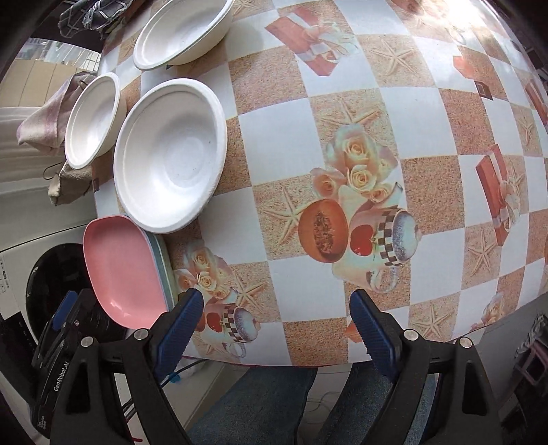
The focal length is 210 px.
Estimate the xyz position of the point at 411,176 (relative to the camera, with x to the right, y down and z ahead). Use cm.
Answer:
(11.5, -4.9, 14.8)

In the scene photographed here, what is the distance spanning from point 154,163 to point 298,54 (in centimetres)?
18.6

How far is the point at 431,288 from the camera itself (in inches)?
6.34

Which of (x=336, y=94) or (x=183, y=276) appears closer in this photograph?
(x=336, y=94)

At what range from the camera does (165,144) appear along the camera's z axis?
0.634 ft

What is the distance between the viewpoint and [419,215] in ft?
0.501

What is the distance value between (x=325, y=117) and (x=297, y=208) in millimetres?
83

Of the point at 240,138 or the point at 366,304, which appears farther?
the point at 240,138

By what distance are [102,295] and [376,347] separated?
33.8 centimetres

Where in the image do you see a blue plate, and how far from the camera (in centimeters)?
(160, 259), 19.3 centimeters

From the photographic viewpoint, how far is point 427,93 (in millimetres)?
124

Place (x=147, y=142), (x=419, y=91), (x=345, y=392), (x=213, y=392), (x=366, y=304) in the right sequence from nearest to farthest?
(x=366, y=304) < (x=419, y=91) < (x=147, y=142) < (x=345, y=392) < (x=213, y=392)

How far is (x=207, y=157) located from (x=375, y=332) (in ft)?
0.630

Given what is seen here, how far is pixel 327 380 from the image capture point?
859 mm

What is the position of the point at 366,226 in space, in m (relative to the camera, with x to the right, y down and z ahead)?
(0.077, -0.006, 0.167)

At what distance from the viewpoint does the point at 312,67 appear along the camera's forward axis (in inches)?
5.70

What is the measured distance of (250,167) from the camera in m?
0.178

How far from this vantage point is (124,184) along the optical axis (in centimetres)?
17.4
